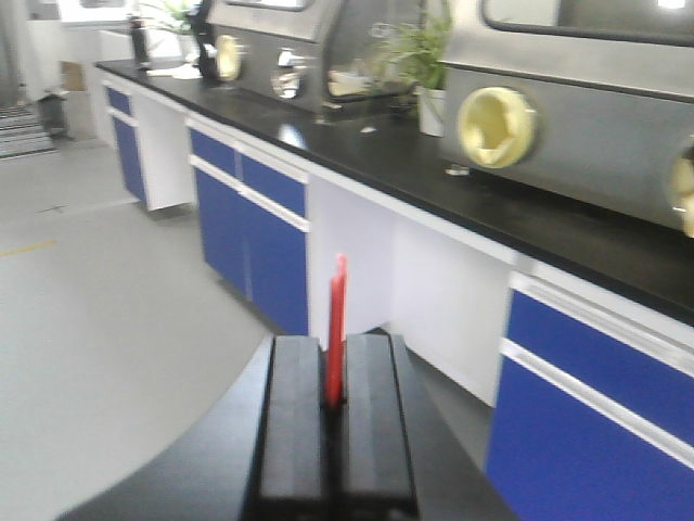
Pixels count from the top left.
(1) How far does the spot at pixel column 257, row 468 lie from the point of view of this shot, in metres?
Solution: Somewhere near 0.078 metres.
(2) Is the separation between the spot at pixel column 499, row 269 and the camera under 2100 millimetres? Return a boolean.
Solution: true
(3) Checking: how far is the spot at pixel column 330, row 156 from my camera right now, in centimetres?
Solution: Close to 128.7 centimetres.
